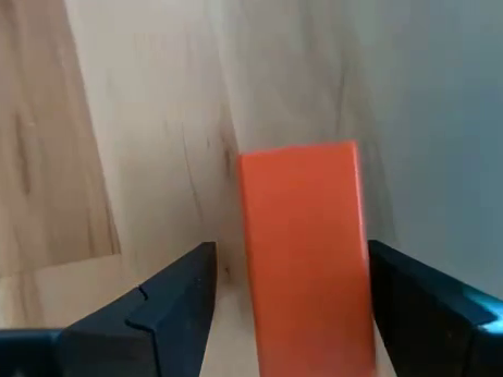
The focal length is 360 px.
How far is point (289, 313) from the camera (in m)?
0.08
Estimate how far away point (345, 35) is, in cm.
10.7
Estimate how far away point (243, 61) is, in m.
0.11
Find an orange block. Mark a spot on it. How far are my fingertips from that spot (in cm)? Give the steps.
Where the fingertips would meet: at (293, 255), depth ≈ 10.9 cm
Orange block: at (301, 179), depth ≈ 8.2 cm
Forward = object depth − fingertip depth = 8.2 − 10.9 = -2.7 cm
Right of the fingertips ≈ -0.1 cm
Down from the fingertips ≈ -2.2 cm
Distance = √(forward² + right² + down²) = √((-2.7)² + (-0.1)² + (-2.2)²) = 3.5 cm
